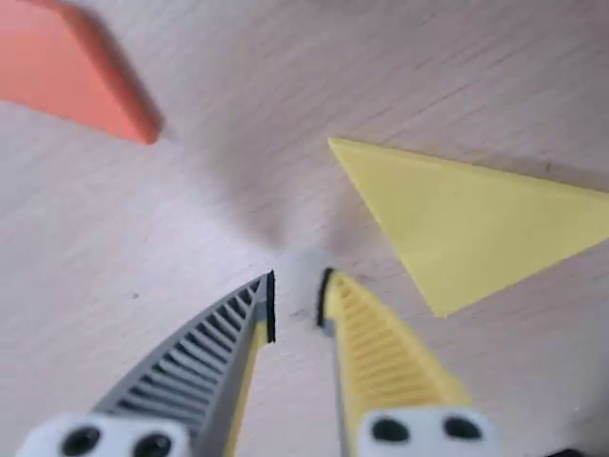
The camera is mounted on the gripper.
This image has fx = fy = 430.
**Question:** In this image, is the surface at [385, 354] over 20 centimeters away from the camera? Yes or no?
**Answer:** no

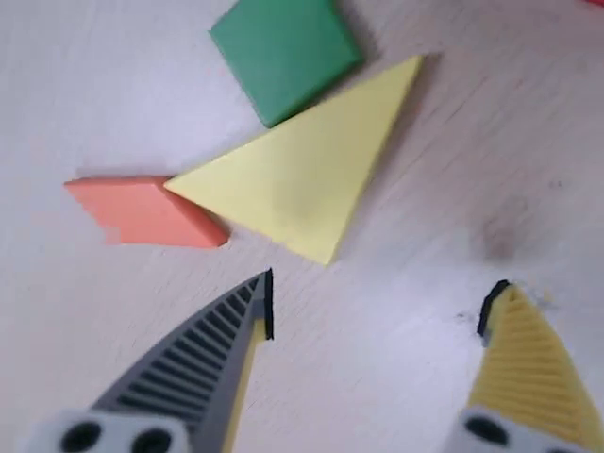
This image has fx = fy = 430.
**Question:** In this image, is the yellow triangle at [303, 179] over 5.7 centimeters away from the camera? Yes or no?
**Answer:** yes

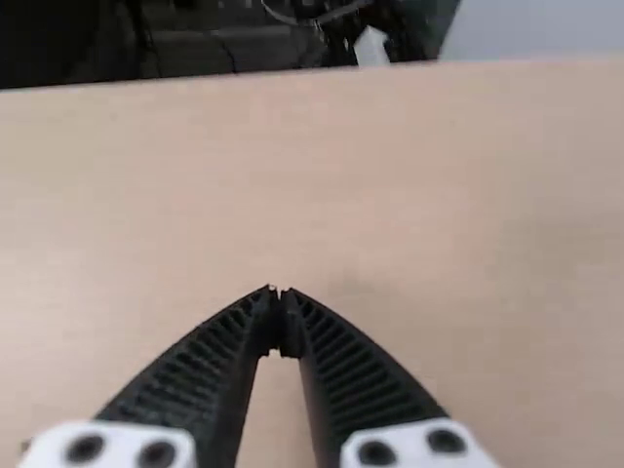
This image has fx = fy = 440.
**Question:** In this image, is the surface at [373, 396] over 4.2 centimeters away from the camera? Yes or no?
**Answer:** yes

